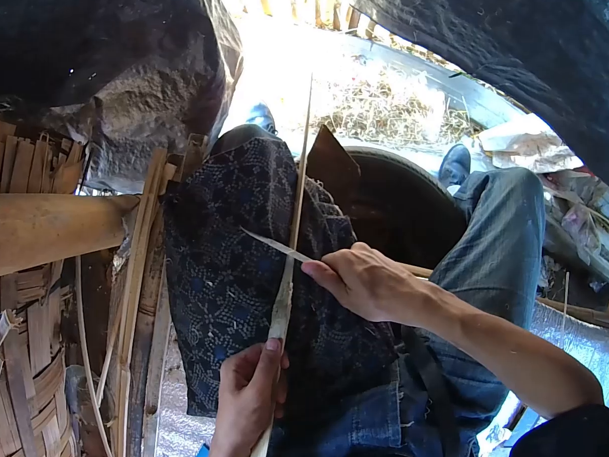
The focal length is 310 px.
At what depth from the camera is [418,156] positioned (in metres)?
0.98

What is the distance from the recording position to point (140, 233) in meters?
0.42

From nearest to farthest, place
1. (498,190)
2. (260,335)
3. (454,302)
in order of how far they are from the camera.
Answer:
(454,302), (260,335), (498,190)

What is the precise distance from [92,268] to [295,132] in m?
0.70

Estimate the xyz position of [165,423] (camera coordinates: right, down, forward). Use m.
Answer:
(-0.253, 0.368, 0.453)

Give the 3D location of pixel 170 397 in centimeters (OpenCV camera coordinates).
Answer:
(-23.4, 30.4, 45.5)

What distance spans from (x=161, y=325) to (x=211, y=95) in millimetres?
411

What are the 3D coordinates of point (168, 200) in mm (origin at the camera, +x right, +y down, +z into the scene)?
(-171, -37, 363)

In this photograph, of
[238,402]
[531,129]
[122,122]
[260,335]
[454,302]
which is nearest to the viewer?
[238,402]

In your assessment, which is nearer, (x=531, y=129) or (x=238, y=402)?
(x=238, y=402)

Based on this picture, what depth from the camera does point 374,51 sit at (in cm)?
95.0

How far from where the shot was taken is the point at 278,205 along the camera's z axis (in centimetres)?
36.0

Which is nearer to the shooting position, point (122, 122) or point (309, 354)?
point (309, 354)

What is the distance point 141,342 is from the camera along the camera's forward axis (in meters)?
0.44

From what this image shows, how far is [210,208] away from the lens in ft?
1.14

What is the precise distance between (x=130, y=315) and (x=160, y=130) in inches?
15.62

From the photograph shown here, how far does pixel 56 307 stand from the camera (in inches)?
14.29

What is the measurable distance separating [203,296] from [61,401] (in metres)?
0.39

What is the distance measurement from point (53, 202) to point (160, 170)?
184 mm

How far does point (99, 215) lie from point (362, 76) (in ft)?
3.11

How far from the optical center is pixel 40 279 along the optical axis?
292mm

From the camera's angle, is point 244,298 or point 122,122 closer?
point 244,298

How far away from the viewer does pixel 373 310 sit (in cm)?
30.1
